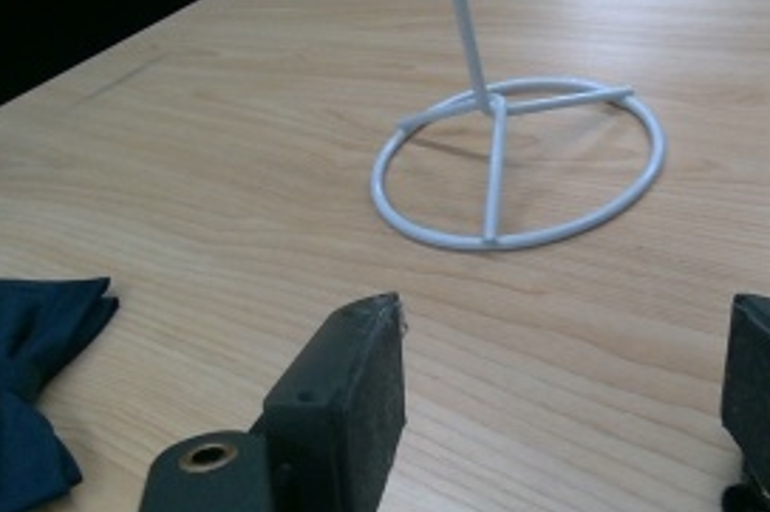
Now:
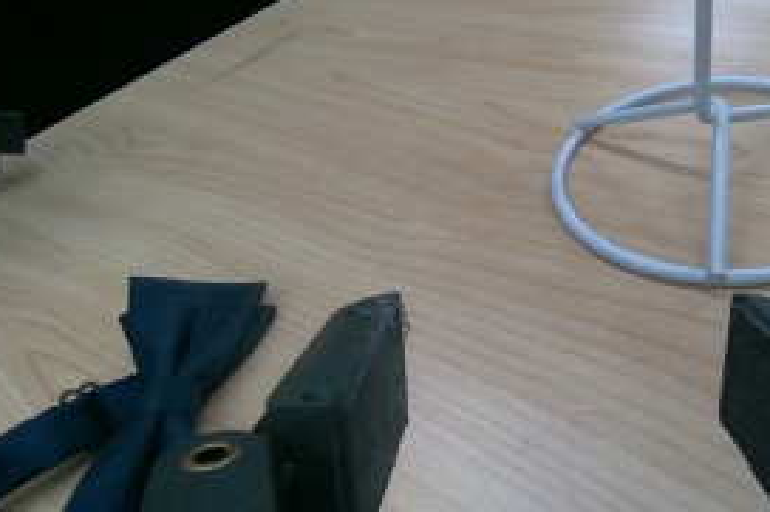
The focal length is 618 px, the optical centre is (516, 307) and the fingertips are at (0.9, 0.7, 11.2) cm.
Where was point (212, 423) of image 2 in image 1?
[52, 401]
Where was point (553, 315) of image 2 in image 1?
[358, 285]
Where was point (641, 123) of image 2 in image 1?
[451, 120]
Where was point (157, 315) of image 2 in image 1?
out of view
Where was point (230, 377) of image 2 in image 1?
[73, 361]
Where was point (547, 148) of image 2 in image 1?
[375, 147]
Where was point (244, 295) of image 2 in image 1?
[86, 290]
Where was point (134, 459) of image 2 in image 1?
out of view
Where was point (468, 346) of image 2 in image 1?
[284, 317]
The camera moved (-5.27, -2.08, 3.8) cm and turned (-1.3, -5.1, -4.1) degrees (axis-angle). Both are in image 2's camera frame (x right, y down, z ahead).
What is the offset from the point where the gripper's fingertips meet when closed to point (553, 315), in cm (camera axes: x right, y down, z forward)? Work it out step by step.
Same point in image 1: (358, 285)
Lens distortion: small
Corrected for the turn = (358, 285) rotated by (1.3, 5.1, 4.1) degrees = (418, 262)
Shift in x = 418 - 553 = -135 px
Pixels from centre = 418 - 516 = -98 px
Depth = (focal length * move right - pixels from centre * move ahead) / shift = (618 * (-5.27) - (-98) * 3.8) / (-135) = (-3256.86 - (-372.4)) / (-135) = -2884.46 / (-135) = 21.4 cm
Right of the camera = (x - centre x) * depth / focal length = (553 - 516) * 21.4 / 618 = 1.3 cm
Down from the camera = (y - centre y) * depth / focal length = (315 - 307) * 21.4 / 618 = 0.3 cm
From the fingertips = (right, down, depth) - fingertips = (1.3, 0.3, 21.4) - (0.9, 0.7, 11.2) = (0.4, -0.4, 10.2) cm
If I closed now, would that point be between the fingertips? no
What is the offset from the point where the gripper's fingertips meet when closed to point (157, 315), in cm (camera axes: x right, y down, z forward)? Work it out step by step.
Same point in image 1: out of view, so can't triangulate
Depth by eye ≈ 21.4 cm
Right of the camera ≈ -12.6 cm
Down from the camera ≈ 0.3 cm
From the fingertips = (right, down, depth) - fingertips = (-12.6, 0.3, 21.4) - (0.9, 0.7, 11.2) = (-13.5, -0.4, 10.2) cm
If I closed now, would that point be between the fingertips? no
